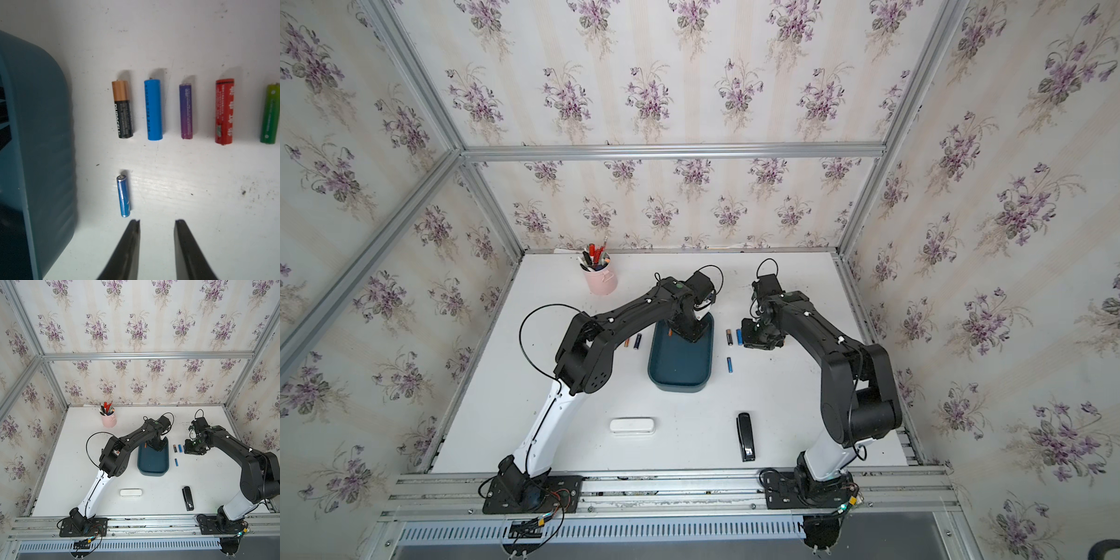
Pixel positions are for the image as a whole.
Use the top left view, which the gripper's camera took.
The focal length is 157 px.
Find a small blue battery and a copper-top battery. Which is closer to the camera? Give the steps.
Small blue battery: pixel (123, 196), depth ≈ 16.6 cm
Copper-top battery: pixel (122, 109), depth ≈ 13.9 cm
Depths: 13.9 < 16.6
Closer: copper-top battery
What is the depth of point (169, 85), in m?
0.137
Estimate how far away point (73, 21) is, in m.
0.142
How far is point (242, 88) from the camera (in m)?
0.125
